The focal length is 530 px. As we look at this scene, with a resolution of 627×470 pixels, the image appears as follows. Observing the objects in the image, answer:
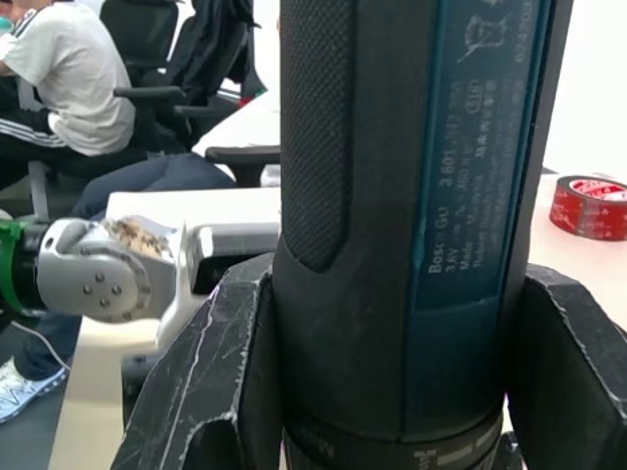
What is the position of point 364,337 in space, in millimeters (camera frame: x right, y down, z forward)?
(7, 13, 67)

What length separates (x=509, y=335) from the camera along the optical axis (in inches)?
2.98

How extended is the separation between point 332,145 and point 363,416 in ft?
0.123

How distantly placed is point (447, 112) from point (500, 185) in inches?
0.46

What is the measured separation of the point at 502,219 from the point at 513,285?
0.48 inches

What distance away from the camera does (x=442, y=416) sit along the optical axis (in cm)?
7.3

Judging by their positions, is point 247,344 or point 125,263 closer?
point 247,344

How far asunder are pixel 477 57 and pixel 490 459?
6.4cm

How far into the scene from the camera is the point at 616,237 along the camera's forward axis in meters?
0.615

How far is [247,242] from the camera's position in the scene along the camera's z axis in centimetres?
23.7

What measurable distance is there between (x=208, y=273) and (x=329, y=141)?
0.640 feet

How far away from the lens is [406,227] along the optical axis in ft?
0.196

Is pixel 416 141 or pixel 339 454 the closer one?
pixel 416 141

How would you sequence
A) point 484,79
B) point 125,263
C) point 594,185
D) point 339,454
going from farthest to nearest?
point 594,185, point 125,263, point 339,454, point 484,79

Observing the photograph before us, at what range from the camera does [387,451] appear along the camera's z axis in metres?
0.074

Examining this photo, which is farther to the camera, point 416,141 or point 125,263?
point 125,263

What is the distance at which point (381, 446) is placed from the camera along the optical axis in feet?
0.243

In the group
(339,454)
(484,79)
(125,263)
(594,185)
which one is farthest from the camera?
(594,185)

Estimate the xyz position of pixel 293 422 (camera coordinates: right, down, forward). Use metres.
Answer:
(-0.003, 0.028, 0.082)

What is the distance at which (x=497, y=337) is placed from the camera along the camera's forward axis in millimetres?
72

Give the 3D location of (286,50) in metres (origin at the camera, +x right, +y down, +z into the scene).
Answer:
(-0.003, -0.022, 0.064)

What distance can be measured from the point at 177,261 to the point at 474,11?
0.908 ft

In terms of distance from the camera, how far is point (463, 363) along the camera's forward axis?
0.070 metres
